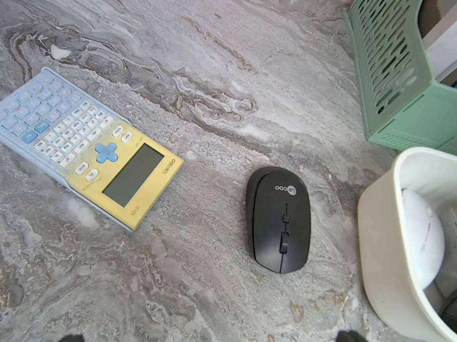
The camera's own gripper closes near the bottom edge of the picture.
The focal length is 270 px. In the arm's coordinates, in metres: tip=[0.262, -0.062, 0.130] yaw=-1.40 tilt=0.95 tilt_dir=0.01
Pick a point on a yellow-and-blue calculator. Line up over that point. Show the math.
Yellow-and-blue calculator: at (52, 123)
Going straight down, the gripper lands at: (175, 337)
Error right in the image ≈ -0.119 m
Error up in the image ≈ 0.158 m
Image right, in the arm's axes = (cos(yaw), sin(yaw)) = (cos(-1.40), sin(-1.40)) = (0.170, -0.985)
Image up, in the arm's axes = (-sin(yaw), cos(yaw)) = (0.985, 0.170)
Move = error right × image right + error up × image up = -0.119 × (0.170, -0.985) + 0.158 × (0.985, 0.170) = (0.135, 0.144) m
Goal = tip + move = (0.262, -0.062) + (0.135, 0.144) = (0.397, 0.082) m
Distance to move = √(0.135² + 0.144²) = 0.197 m
Already lined up (within 0.02 m)? 0.197 ≥ 0.02, so no
